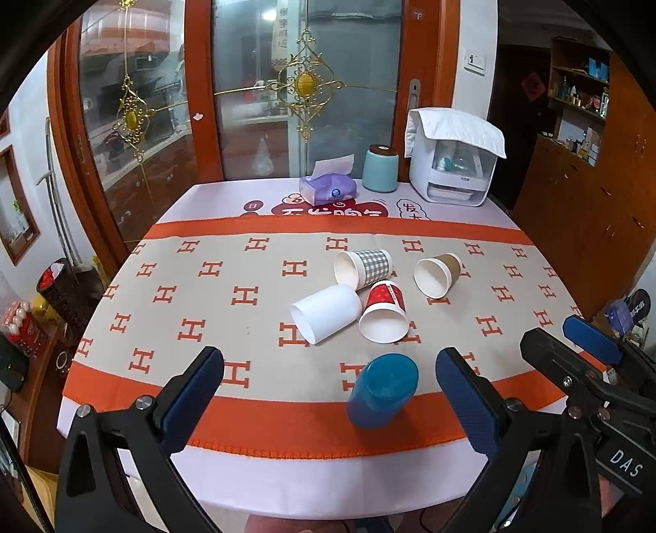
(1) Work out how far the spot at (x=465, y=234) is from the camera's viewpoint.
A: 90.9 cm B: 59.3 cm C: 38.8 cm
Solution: B
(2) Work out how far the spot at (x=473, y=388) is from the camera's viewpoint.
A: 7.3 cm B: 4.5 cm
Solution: A
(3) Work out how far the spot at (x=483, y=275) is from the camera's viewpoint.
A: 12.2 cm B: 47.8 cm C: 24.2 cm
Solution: B
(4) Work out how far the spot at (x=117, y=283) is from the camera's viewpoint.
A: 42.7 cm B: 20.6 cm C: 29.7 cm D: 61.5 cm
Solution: A
